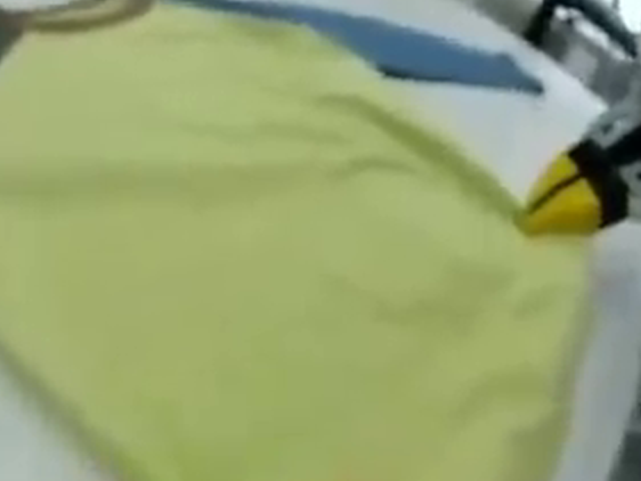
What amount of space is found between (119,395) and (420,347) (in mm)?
111

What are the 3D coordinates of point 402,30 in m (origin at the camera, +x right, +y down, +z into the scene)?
(0.099, -0.226, 0.489)

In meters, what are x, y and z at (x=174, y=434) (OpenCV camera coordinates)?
(-0.040, 0.055, 0.125)

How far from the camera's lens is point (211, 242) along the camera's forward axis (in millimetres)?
183

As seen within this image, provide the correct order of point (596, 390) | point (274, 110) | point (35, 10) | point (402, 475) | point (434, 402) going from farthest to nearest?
point (35, 10), point (274, 110), point (596, 390), point (434, 402), point (402, 475)

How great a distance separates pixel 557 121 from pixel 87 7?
1.542ft

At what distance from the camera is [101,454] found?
0.117 m

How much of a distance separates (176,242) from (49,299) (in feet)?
0.174

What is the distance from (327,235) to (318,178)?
0.128 ft

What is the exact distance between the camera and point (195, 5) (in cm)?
36.1

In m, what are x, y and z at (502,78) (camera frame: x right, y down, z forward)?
(0.214, -0.185, 0.504)

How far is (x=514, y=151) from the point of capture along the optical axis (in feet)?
1.212

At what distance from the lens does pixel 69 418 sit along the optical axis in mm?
120

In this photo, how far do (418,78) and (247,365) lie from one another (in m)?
0.328

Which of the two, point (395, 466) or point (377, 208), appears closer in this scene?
point (395, 466)

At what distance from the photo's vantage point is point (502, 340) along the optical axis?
19.9cm

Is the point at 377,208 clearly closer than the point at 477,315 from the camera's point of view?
No

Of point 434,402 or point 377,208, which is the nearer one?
point 434,402

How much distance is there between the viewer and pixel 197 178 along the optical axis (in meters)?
0.206

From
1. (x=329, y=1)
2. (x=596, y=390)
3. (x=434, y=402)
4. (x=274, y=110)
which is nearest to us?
(x=434, y=402)

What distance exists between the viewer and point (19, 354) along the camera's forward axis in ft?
0.414

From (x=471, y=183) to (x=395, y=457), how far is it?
0.185 m

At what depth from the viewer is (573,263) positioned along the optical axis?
0.262 meters
